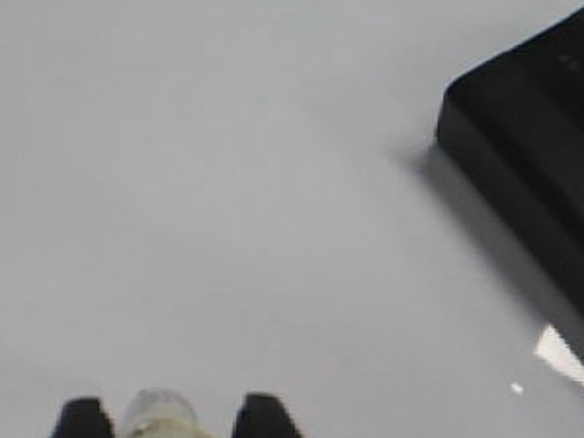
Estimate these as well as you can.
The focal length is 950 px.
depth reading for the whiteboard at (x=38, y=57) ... 11.1 inches.
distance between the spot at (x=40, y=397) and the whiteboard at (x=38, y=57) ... 4.2 inches.
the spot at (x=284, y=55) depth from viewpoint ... 10.7 inches.
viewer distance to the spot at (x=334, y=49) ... 10.6 inches.
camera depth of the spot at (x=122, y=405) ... 9.1 inches.
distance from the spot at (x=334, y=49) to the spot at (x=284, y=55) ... 0.6 inches.
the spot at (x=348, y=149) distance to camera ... 10.0 inches.
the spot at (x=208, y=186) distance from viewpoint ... 10.0 inches.
